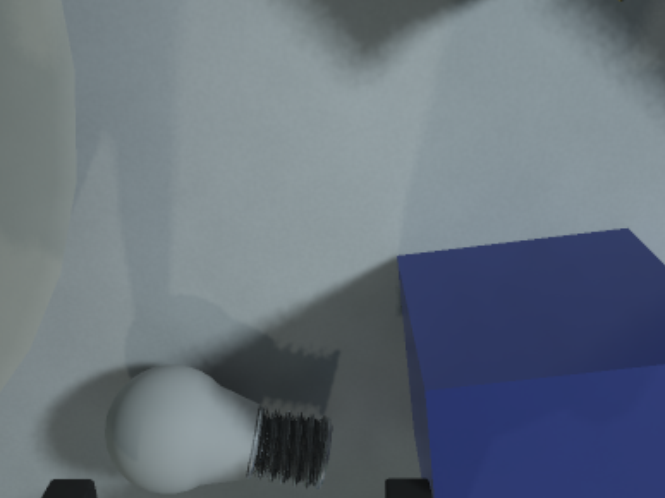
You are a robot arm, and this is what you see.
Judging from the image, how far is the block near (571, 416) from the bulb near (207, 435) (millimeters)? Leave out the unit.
61

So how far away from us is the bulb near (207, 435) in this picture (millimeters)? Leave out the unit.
118

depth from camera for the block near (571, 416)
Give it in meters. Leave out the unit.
0.089

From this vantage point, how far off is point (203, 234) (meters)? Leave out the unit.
0.123

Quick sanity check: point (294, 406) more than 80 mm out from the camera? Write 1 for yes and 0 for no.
1

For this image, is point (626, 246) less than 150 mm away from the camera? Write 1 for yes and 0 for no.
1

